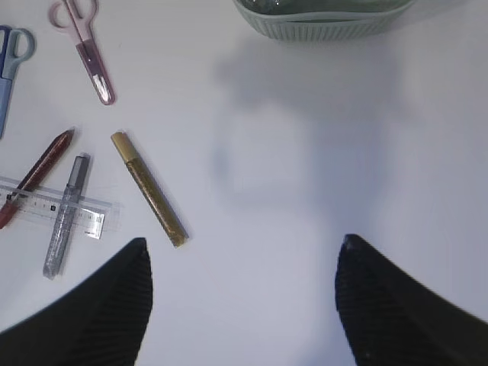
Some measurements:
* **fingertip-to-basket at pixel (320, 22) displacement (centimeters; positive means left and up and forward):** -6.3, 5.6, 20.0
* **the gold pen left/right of gripper:** left
* **sensor-to-gold pen distance (centimeters):** 37.4
